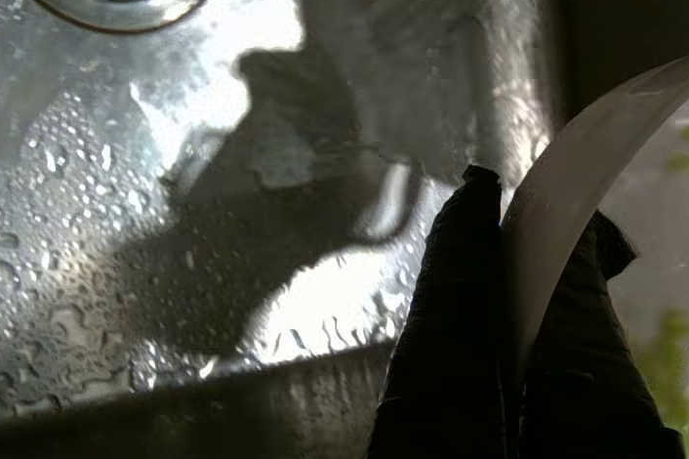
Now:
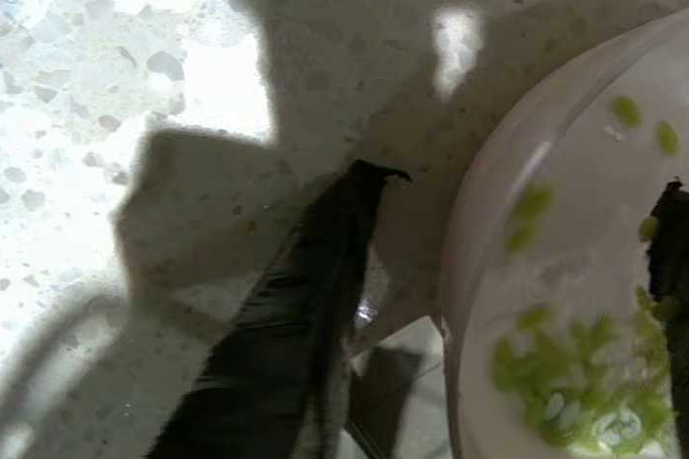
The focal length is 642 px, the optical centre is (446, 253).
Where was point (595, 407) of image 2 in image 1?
out of view
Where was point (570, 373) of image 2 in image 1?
out of view
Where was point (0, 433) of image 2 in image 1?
out of view
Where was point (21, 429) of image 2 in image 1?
out of view
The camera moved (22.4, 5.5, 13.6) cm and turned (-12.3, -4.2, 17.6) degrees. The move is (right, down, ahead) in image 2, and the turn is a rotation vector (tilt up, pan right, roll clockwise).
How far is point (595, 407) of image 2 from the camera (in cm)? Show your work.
Same point in image 1: out of view, so can't triangulate
Depth by eye ≈ 16.4 cm
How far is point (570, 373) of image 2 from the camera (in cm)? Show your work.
Same point in image 1: out of view, so can't triangulate
Depth by eye ≈ 16.1 cm
